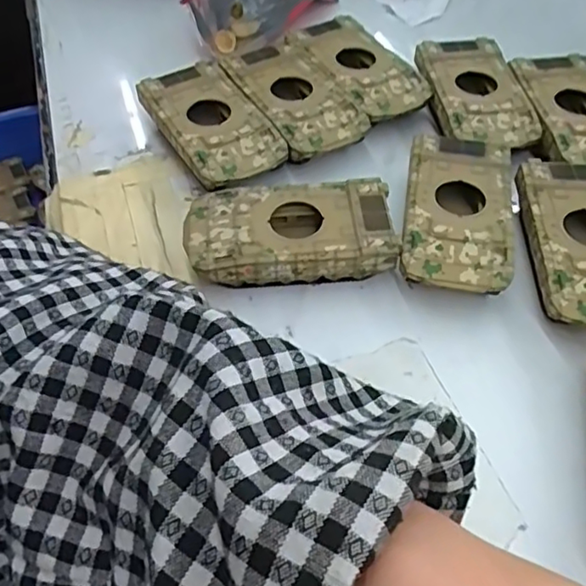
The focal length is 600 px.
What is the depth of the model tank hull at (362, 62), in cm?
37.2
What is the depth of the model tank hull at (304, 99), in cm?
35.0
